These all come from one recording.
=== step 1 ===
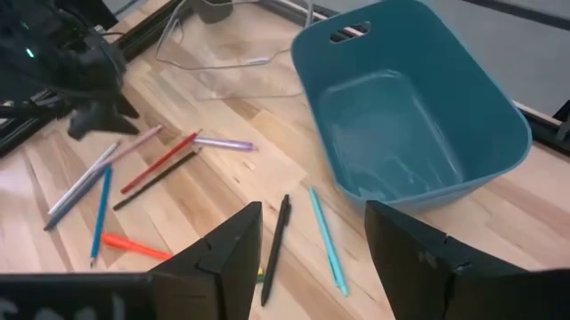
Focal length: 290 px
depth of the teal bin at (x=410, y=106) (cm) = 43
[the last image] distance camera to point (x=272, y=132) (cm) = 47
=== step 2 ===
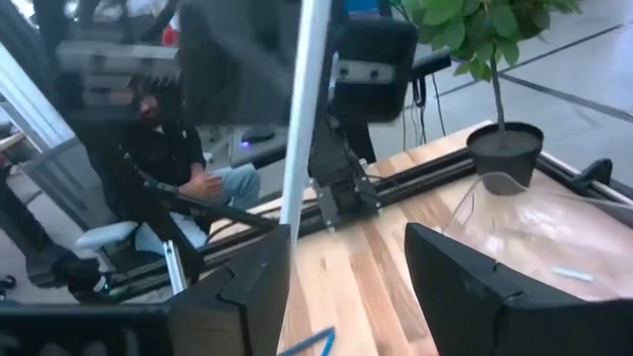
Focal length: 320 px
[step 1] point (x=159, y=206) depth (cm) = 46
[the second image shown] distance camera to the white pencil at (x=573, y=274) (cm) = 43
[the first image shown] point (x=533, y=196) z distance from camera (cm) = 34
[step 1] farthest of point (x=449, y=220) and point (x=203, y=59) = point (x=203, y=59)
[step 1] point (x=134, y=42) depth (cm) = 68
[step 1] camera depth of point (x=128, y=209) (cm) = 47
